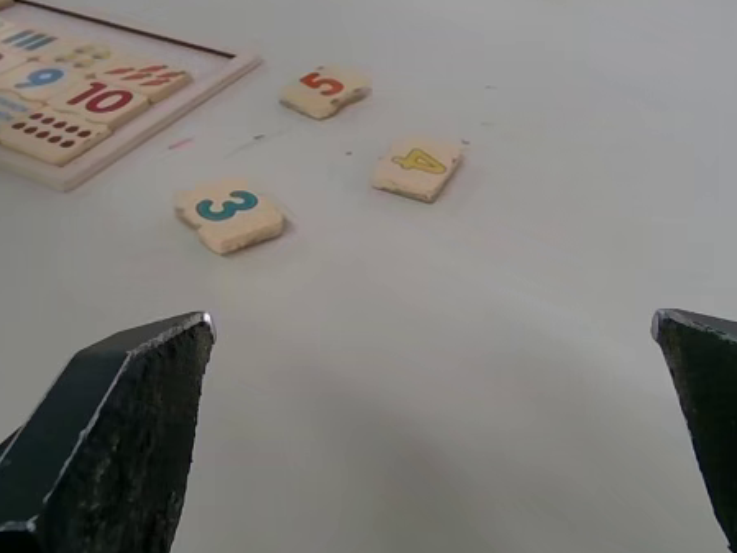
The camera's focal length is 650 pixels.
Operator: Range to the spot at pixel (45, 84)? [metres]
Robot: The depth is 0.282 metres.
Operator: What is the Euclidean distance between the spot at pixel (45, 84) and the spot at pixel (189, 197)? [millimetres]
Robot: About 114 millimetres.
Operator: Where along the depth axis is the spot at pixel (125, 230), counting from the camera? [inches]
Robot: That's 8.6 inches.
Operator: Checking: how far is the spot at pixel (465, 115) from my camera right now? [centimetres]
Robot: The spot at pixel (465, 115) sits about 28.0 centimetres away.
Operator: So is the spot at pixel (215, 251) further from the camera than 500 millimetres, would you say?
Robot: no
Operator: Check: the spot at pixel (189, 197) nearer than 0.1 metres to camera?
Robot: no
